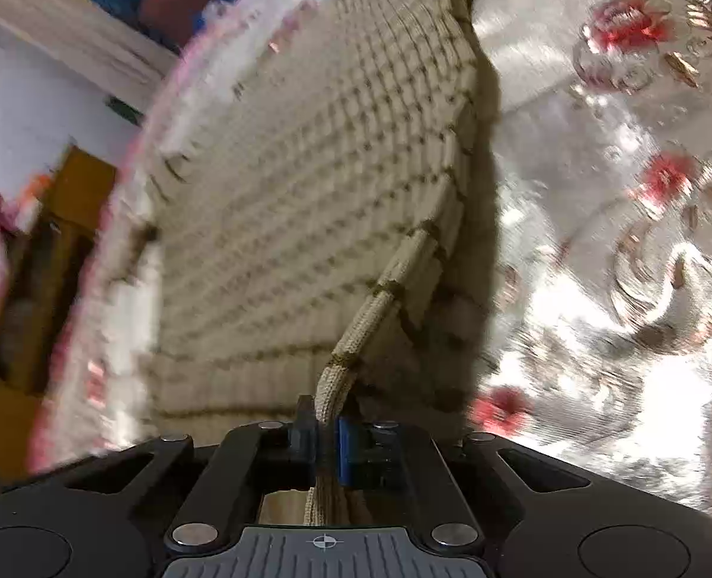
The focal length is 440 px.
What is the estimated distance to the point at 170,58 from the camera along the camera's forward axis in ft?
6.896

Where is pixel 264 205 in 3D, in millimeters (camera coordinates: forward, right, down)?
(311, -65, -60)

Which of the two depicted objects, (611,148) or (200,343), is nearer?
(611,148)

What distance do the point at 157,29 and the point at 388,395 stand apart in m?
2.649

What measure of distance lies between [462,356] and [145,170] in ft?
2.987

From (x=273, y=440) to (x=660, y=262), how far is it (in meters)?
0.131

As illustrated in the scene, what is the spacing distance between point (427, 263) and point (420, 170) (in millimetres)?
71

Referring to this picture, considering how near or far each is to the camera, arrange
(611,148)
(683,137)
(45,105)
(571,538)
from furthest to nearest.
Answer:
(45,105) > (611,148) > (683,137) > (571,538)

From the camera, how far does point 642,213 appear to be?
0.132m

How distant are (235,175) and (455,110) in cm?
23.6

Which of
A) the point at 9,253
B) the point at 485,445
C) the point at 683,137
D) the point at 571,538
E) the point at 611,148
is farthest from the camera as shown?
the point at 9,253

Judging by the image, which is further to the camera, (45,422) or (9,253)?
(9,253)

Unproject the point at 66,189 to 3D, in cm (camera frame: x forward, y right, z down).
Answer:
(139.0, -108.5, -38.5)

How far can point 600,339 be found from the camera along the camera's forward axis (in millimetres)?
131

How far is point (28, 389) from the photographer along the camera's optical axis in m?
1.085

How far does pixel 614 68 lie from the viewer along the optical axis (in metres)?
0.157

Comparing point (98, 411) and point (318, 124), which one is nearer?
point (318, 124)

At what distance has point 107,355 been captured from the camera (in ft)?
1.774

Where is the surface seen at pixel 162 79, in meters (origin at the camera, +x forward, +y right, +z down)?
(2.115, -1.064, -1.188)

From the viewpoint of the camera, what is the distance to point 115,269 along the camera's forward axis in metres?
0.574

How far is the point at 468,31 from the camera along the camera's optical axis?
0.225 meters

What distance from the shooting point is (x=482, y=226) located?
0.599ft

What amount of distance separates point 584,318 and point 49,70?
2.923m
